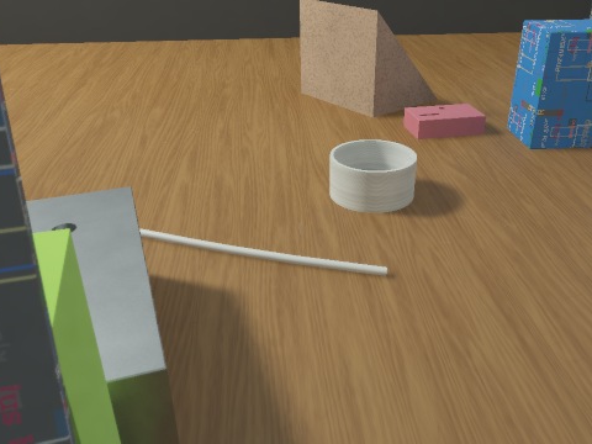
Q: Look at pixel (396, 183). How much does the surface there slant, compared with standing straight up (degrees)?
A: 0
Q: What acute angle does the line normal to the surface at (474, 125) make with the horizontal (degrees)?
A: 0
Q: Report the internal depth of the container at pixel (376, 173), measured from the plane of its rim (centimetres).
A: 2.5
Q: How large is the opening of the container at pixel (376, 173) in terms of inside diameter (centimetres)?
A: 6.1
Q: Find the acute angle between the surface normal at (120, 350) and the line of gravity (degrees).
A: 0
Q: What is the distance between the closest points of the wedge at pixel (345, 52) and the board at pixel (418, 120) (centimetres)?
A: 3.9
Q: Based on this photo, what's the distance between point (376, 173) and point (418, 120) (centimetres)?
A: 16.5
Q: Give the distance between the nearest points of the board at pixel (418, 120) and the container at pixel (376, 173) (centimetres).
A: 10.0
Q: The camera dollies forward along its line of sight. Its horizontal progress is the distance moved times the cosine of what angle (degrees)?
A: 28
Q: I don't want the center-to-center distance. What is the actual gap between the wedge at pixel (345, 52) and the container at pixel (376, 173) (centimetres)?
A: 15.5
